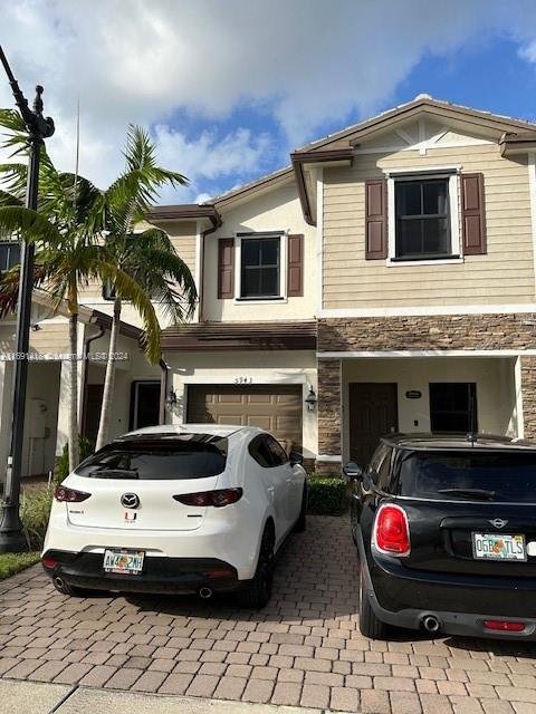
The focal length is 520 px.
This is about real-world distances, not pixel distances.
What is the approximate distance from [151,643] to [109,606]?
35.2 inches

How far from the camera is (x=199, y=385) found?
1148cm

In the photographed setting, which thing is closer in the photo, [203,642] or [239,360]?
[203,642]

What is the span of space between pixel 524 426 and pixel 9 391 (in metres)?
10.5

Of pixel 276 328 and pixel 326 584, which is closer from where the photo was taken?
pixel 326 584

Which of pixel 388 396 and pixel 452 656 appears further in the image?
pixel 388 396

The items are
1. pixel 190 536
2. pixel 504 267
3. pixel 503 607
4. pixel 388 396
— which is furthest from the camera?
pixel 388 396

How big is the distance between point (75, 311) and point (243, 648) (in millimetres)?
5641

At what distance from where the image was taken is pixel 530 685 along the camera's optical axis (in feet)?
11.2

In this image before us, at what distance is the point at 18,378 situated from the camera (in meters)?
6.71

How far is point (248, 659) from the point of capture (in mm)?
3717

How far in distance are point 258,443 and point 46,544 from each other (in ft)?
7.29

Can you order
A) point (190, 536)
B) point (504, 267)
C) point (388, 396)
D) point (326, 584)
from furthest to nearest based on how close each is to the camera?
point (388, 396) → point (504, 267) → point (326, 584) → point (190, 536)

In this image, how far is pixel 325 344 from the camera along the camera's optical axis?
10.1 meters

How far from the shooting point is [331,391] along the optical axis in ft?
32.7

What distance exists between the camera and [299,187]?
1127 centimetres

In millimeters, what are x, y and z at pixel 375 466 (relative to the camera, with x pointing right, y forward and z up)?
(1108, 5391, -1131)

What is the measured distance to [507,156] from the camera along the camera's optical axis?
10094 millimetres

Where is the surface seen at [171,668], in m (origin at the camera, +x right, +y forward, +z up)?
(-0.66, 3.58, -2.13)

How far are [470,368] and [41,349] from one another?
9.38 meters

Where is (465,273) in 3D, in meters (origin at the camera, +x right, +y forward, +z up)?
(3.72, 9.89, 1.57)

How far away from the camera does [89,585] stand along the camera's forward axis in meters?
4.27

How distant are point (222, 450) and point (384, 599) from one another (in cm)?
180
